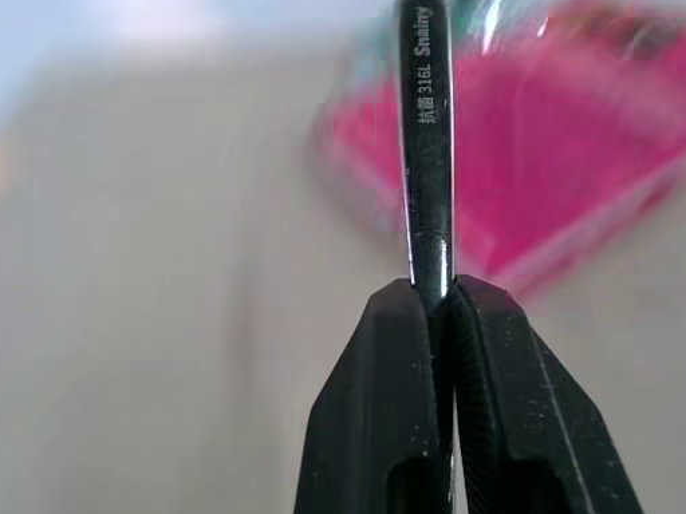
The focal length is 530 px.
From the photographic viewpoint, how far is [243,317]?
0.845ft

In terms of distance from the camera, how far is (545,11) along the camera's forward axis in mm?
342

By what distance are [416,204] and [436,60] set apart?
2.9cm

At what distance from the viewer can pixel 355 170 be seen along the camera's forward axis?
27.9 cm

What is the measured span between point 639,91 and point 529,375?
27.3 cm

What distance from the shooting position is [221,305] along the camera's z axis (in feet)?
0.867

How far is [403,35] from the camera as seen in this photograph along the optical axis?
0.338 feet

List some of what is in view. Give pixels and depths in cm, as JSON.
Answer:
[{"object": "spoon", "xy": [424, 133], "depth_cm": 10.0}, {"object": "blurred pink book", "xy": [591, 133], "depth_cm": 26.4}]

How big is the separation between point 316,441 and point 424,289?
0.037 metres

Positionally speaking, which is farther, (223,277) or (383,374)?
(223,277)

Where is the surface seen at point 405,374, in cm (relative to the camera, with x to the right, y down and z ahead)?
(0.8, 1.4, 6.5)

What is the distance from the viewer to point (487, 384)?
0.212 feet

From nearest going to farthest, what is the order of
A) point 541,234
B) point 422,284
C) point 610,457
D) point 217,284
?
1. point 610,457
2. point 422,284
3. point 541,234
4. point 217,284

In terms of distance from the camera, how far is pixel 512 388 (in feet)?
0.209

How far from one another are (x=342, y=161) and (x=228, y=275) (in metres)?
0.085

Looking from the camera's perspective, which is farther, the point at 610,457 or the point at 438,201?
the point at 438,201

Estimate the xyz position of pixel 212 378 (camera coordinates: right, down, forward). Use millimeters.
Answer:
(-56, 52, 234)

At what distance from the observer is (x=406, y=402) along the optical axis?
0.203 ft
